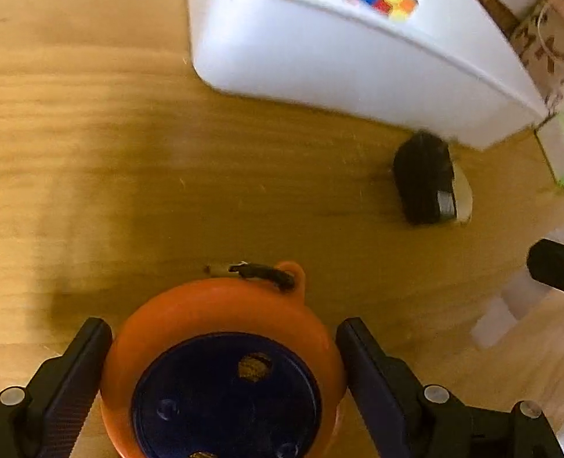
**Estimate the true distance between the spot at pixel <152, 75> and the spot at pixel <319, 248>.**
Roughly 5.3 inches in a straight line.

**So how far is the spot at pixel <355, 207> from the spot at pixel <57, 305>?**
It comes to 6.6 inches.

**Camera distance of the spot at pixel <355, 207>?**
I'd estimate 8.3 inches.

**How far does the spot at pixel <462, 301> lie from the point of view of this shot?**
9.0 inches.

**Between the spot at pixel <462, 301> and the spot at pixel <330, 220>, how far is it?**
4.8 inches or so.

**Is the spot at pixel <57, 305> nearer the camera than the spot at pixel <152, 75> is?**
Yes

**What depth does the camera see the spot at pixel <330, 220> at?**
That's 7.8 inches.

